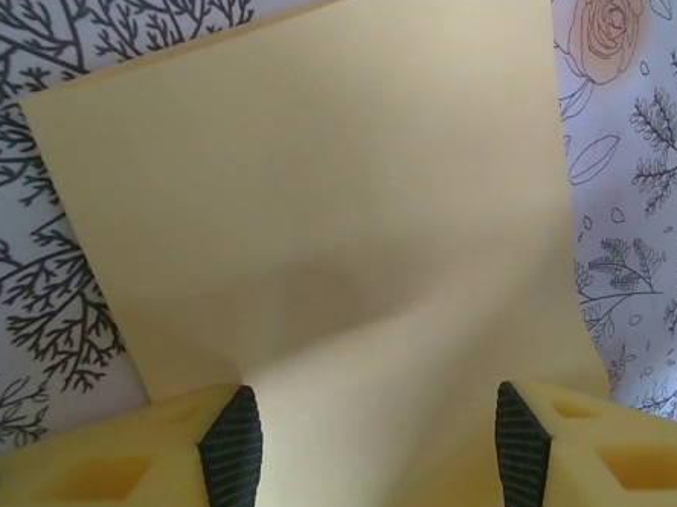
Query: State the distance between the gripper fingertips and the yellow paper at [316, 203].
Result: 0.034 m.
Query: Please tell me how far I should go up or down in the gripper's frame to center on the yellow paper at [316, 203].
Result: 0.029 m up.
